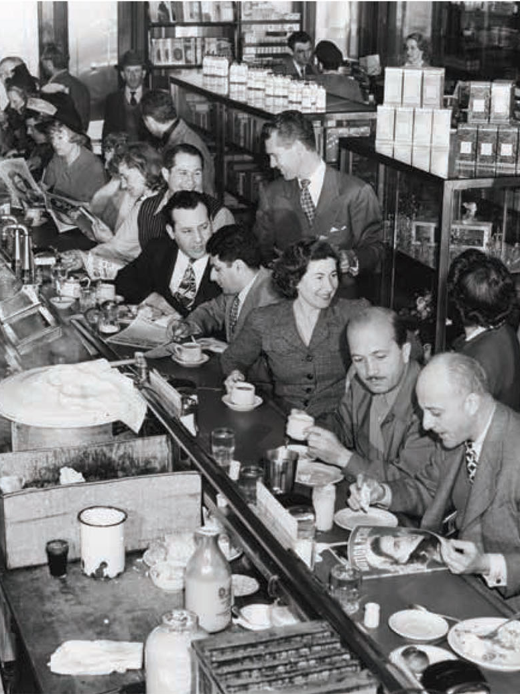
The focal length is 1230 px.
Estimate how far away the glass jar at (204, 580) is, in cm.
292.8
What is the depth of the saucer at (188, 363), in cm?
489.8
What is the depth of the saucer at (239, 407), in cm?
432.4
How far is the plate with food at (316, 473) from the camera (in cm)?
368.6
